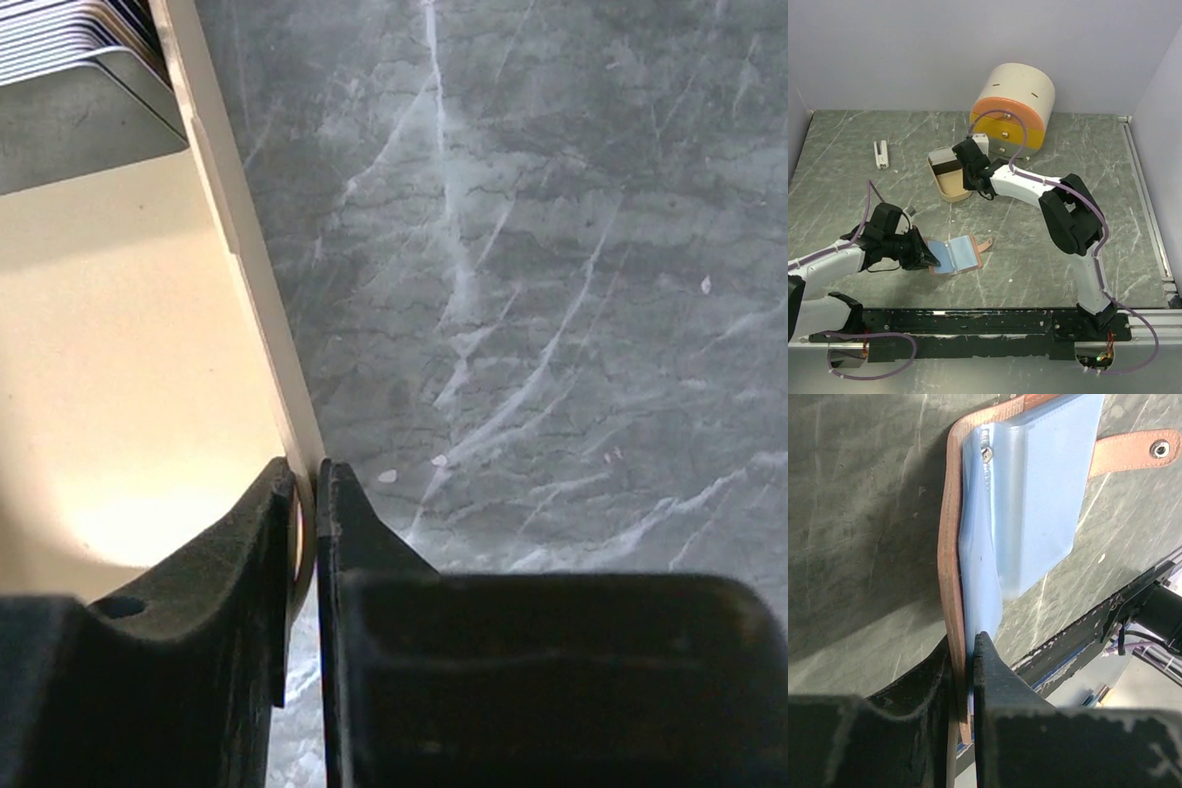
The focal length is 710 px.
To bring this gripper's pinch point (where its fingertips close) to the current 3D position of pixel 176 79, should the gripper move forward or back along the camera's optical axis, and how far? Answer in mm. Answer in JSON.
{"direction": "back", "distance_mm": 28}

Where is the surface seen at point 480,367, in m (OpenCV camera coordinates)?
(0.020, -0.007, 0.175)

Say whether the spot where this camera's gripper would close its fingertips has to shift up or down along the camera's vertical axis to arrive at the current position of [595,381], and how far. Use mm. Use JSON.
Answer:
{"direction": "up", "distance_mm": 21}

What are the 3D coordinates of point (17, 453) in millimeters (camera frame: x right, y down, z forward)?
(-95, 15, 172)

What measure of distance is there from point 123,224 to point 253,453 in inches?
2.48

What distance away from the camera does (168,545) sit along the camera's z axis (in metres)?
0.176

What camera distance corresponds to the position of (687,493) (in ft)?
0.587

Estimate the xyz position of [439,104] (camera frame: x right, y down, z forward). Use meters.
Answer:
(0.010, -0.067, 0.167)

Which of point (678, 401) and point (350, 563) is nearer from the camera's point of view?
point (350, 563)

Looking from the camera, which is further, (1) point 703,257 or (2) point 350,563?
(1) point 703,257

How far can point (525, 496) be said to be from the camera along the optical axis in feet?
0.588

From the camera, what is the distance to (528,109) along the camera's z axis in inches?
6.57

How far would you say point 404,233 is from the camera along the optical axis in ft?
0.560

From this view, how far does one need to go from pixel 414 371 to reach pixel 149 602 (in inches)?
4.20

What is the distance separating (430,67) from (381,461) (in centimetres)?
9.4

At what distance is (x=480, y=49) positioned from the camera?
16.5cm

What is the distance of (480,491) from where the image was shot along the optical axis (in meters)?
0.179

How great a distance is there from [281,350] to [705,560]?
0.383 feet

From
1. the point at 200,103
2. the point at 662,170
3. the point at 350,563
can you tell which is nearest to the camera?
the point at 350,563

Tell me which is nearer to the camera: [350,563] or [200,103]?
[350,563]

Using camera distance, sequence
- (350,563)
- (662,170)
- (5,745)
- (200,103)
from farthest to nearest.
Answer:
1. (662,170)
2. (200,103)
3. (350,563)
4. (5,745)

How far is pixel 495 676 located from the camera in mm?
33

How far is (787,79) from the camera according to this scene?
0.166 metres

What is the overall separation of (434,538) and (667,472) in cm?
5.9

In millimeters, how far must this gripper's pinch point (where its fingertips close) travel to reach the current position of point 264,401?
31

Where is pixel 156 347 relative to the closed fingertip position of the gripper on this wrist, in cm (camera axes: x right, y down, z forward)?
(-4.0, -2.9, 2.0)
